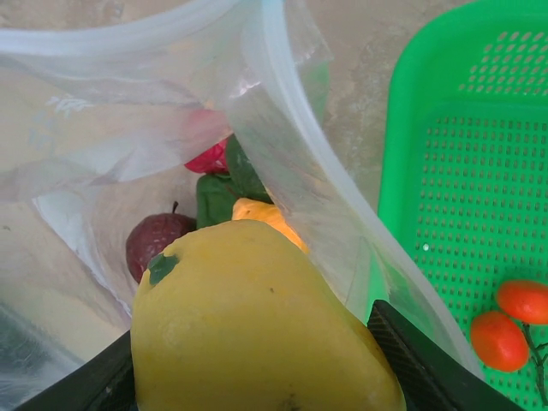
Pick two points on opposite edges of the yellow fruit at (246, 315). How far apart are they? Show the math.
Real size ≈ 5.4 cm
Opposite edges: (133, 315), (351, 315)
Size in the image = 351 - 133 = 218 px
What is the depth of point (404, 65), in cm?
22.5
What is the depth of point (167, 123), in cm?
34.9
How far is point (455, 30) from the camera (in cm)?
22.6
